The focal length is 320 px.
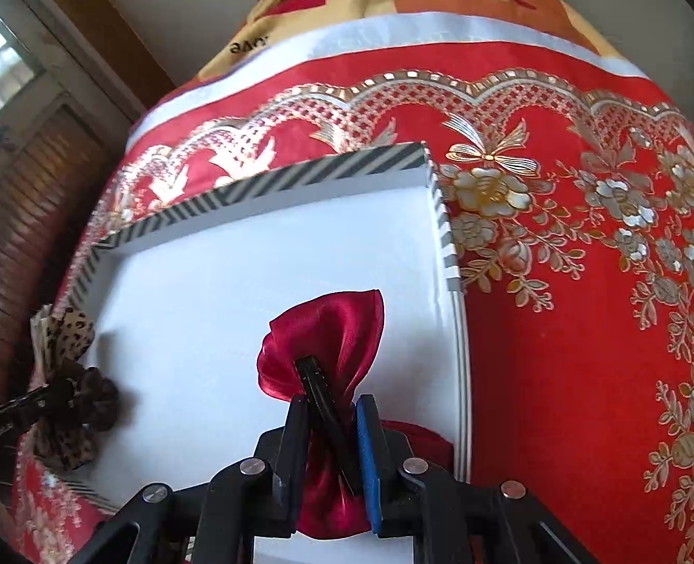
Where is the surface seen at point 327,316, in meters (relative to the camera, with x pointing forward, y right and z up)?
(0.128, -0.008, -0.014)

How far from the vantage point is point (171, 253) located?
0.248 m

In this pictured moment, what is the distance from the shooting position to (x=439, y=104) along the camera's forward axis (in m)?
0.227

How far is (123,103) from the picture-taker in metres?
0.503

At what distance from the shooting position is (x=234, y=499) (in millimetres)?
57

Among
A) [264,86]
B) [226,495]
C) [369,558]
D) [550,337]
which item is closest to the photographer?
[226,495]

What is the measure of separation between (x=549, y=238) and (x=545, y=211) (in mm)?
22

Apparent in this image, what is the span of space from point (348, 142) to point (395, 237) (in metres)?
0.109

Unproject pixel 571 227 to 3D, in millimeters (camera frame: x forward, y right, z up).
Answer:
(159, 137, 38)

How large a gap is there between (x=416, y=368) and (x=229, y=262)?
0.148 m

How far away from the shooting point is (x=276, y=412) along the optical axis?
0.151 m

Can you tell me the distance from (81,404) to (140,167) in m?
0.309

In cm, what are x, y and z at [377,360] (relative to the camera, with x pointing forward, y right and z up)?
(15.1, 1.5, -3.8)

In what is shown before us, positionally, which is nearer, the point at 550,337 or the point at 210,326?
the point at 550,337

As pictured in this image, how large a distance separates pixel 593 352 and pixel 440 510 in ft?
0.402

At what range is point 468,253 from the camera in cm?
17.0

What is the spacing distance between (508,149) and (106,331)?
14.50 inches

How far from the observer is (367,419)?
96 millimetres

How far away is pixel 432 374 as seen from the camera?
14.0cm

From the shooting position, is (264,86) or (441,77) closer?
(441,77)

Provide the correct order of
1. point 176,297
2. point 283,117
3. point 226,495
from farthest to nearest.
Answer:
point 283,117 > point 176,297 > point 226,495

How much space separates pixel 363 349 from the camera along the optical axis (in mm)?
122

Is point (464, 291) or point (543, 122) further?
point (543, 122)
